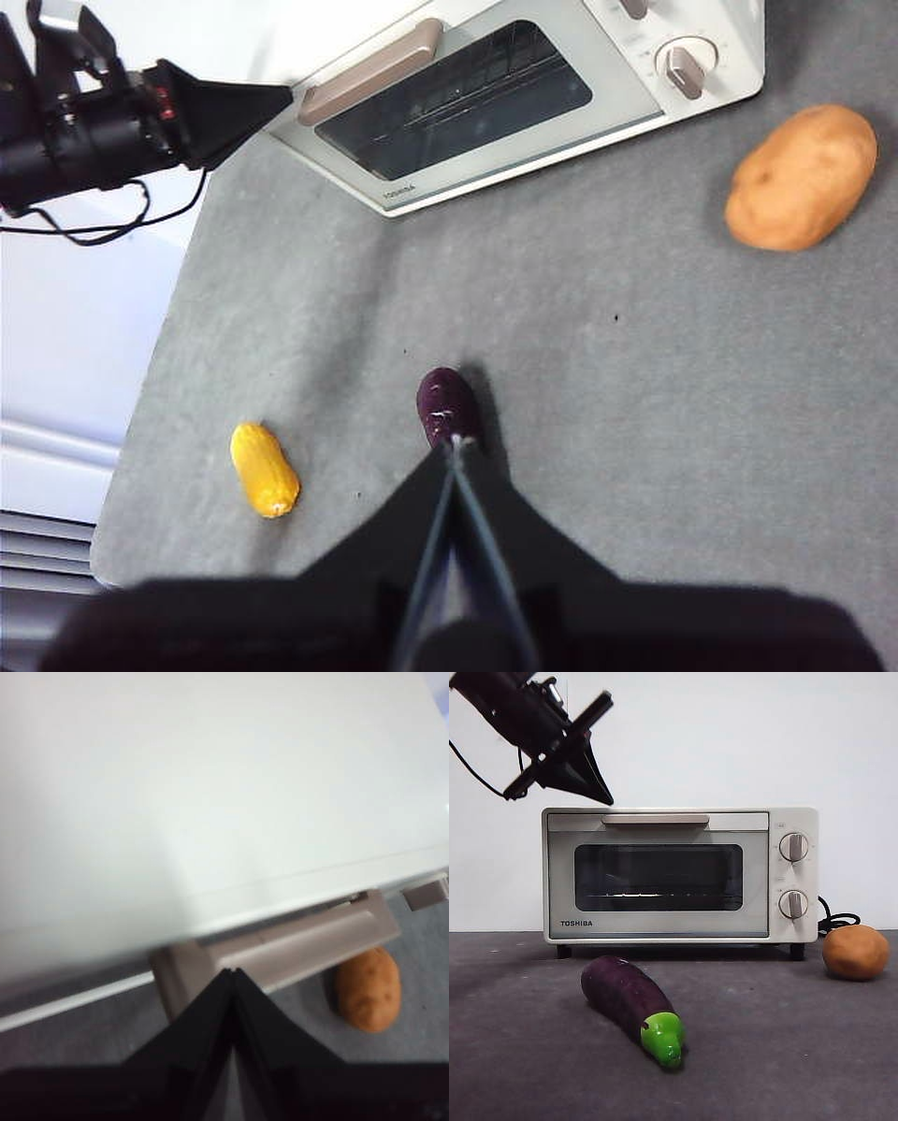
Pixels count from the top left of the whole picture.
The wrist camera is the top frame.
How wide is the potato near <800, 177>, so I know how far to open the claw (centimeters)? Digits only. 6.5
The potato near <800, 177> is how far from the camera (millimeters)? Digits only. 352
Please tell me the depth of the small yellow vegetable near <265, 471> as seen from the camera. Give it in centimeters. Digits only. 61.0
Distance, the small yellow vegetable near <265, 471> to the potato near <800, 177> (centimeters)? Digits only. 50.5
